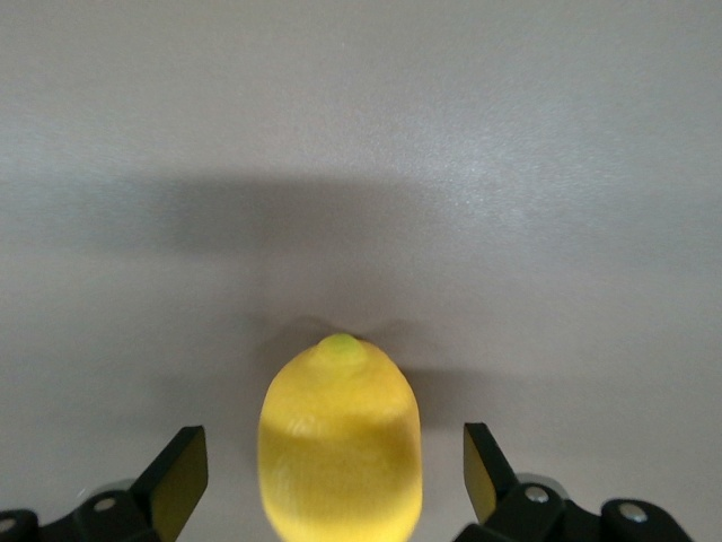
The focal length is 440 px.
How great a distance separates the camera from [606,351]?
7.27 inches

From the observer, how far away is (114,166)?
0.17 m

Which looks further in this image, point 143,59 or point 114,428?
point 114,428

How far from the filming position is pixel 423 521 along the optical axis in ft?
0.66

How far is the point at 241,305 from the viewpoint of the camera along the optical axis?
0.18m

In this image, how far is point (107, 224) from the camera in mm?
180

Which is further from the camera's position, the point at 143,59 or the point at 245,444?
the point at 245,444

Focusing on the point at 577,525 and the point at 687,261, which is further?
the point at 687,261

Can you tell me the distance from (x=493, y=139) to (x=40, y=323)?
0.678 feet

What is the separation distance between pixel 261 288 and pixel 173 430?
0.260ft

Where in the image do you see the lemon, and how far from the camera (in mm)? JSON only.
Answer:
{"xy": [341, 440], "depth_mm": 138}

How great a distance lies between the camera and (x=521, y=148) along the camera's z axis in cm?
17.0

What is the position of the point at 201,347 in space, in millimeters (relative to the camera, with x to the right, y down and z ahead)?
(-70, 32, 189)

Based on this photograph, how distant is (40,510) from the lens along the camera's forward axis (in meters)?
0.21

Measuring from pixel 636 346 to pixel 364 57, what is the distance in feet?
0.54

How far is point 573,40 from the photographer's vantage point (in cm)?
16.3

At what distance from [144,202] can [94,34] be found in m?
0.07

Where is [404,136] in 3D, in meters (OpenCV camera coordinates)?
(0.016, -0.053, 0.171)
